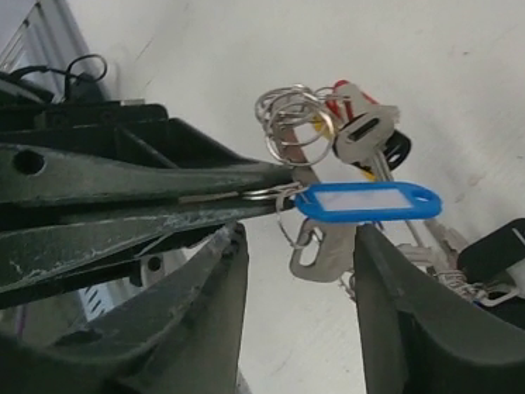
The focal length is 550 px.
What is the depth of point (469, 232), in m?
0.309
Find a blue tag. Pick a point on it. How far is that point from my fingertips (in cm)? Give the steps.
Where the fingertips would meet: pixel (300, 233), depth ≈ 14.9 cm
Blue tag: pixel (370, 200), depth ≈ 17.1 cm
Forward = object depth - fingertip depth = 17.1 - 14.9 = 2.2 cm
Right of the fingertips ≈ 2.2 cm
Down from the fingertips ≈ -0.8 cm
Straight-line distance = sqrt(forward^2 + right^2 + down^2) = sqrt(2.2^2 + 2.2^2 + (-0.8)^2) = 3.2 cm
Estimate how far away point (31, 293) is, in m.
0.196
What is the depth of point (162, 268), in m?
0.234
